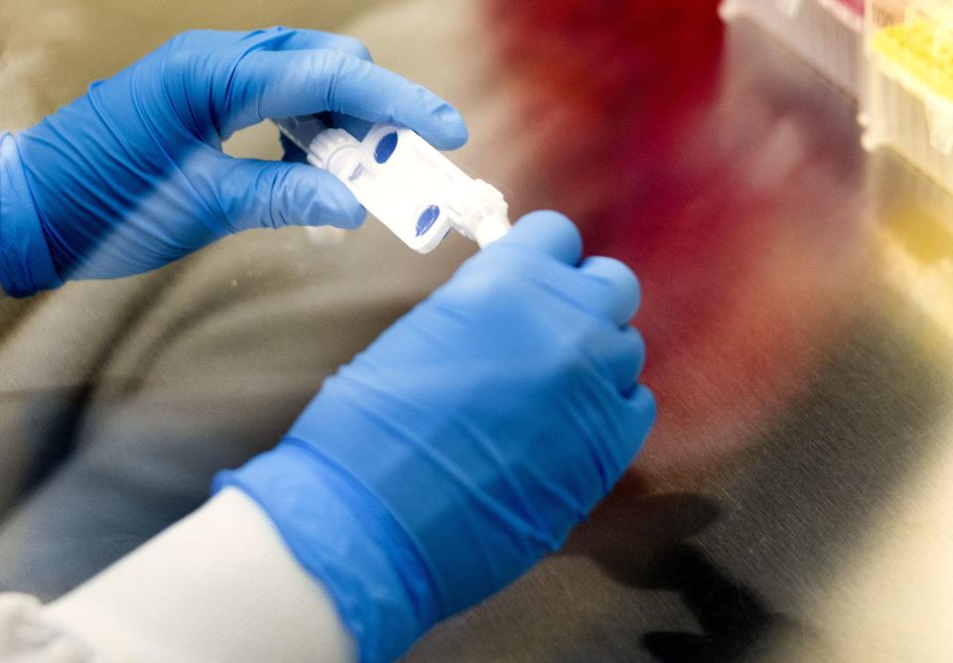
(1) width of the white plastic housing at [405, 183] (cm)?
Solution: roughly 2.9 centimeters
(2) The white plastic housing at [405, 183] — real length (cm)?
Solution: roughly 7.8 centimeters
(3) From this vantage point, how far off is the white plastic housing at [405, 183] (cm)?
Solution: roughly 42.2 centimeters
